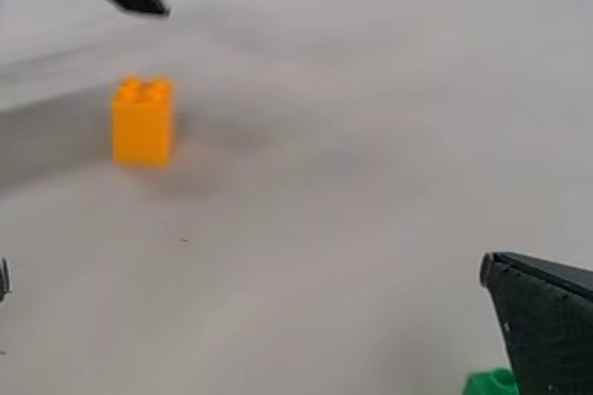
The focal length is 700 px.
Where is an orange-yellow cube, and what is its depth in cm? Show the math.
Position in the image: (142, 106)
Endpoints: (142, 81), (142, 164)
Size in the image = 164 − 81 = 83 px
Real size ≈ 4.5 cm
Distance from the camera = focal length × real size ÷ size in the image = 700 × 4.5 ÷ 83 = 38.0 cm
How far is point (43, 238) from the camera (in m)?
0.327
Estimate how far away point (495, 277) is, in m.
0.105
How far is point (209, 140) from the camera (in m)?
0.408
